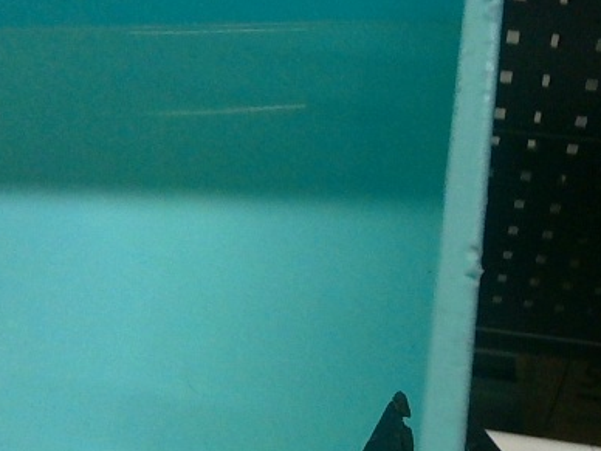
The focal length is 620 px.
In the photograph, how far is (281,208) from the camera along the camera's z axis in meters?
0.173

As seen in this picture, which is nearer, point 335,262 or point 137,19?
point 335,262

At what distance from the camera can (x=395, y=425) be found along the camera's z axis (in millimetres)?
85

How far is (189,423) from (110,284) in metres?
0.046

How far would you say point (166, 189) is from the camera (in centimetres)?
18.3

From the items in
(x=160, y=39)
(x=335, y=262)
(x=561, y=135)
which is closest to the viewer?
(x=335, y=262)

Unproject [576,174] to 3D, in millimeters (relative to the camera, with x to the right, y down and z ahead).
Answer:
(273, -51, 592)

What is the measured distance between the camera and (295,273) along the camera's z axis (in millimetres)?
165

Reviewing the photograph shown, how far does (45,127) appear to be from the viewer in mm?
200

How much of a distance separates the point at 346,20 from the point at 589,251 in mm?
563

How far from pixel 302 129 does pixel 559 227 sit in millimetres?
536

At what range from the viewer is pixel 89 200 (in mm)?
188

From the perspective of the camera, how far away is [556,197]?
24.23 inches

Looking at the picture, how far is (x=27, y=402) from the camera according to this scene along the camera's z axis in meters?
0.173

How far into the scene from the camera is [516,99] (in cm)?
56.0

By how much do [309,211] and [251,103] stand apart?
0.126 ft

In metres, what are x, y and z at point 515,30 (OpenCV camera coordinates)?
(0.181, -0.165, 0.518)

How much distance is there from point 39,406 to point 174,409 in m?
0.039

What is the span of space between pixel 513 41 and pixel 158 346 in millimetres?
460

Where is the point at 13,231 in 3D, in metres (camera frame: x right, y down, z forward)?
(-0.083, 0.002, 0.192)

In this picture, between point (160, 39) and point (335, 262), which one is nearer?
point (335, 262)

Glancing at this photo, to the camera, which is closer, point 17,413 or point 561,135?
point 17,413

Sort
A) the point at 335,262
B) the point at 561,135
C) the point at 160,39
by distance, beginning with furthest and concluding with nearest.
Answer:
1. the point at 561,135
2. the point at 160,39
3. the point at 335,262
